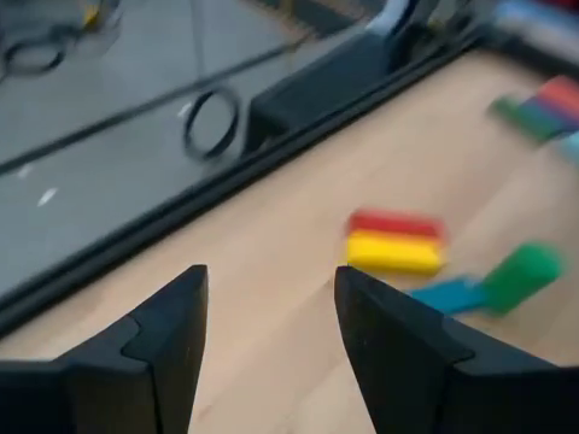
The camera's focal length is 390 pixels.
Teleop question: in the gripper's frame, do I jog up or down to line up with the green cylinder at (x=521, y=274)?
In the gripper's own frame, pointing straight at the green cylinder at (x=521, y=274) requires the gripper to move down.
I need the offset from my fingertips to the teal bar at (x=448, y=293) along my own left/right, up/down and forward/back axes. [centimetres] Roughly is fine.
Looks like 15 cm to the right, 10 cm down and 16 cm forward.
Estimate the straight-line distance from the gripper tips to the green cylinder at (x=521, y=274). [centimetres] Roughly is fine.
About 25 cm straight-line.
